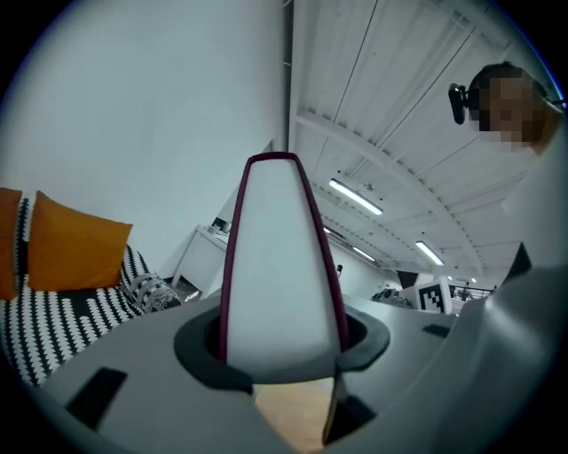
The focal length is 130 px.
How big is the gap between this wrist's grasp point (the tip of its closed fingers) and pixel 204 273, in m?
1.709

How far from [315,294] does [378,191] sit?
2.840 m

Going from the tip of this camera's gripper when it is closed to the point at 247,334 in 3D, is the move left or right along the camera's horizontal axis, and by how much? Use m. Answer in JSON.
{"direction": "left", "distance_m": 0.027}

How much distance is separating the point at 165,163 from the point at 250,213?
879mm

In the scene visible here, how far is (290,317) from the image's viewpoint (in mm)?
62

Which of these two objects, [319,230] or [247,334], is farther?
[319,230]

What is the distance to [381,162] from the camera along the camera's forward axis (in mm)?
1585

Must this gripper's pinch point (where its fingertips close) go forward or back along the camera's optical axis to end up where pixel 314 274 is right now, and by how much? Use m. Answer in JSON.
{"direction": "back", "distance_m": 0.038}

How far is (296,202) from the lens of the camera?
9.6 cm

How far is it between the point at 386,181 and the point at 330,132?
125.2 cm

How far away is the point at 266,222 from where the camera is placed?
0.089 meters

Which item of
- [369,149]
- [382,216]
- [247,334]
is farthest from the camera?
[382,216]

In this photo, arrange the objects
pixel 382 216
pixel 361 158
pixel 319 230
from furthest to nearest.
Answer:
1. pixel 382 216
2. pixel 361 158
3. pixel 319 230

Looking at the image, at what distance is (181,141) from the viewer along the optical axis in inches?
23.61

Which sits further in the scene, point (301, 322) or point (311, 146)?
point (311, 146)

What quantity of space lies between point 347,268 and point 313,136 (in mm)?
4414

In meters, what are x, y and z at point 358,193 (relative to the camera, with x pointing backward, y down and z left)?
(-2.528, -0.662, -1.561)

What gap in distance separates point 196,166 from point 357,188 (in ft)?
8.950

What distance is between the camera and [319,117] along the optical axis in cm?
165.6

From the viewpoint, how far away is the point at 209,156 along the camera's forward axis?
0.840 m

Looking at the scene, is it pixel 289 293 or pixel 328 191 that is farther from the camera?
pixel 328 191

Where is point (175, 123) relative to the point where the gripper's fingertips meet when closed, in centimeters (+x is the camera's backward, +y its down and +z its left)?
(-40.3, -62.1, 60.4)

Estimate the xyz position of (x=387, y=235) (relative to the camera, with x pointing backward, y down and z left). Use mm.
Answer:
(-3036, 263, -2782)

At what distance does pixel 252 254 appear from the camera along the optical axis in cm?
7.8

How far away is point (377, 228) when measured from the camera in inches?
121.72

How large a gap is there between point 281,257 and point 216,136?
1.072 meters

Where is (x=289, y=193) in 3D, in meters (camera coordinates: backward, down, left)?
(-0.099, -0.024, -0.005)
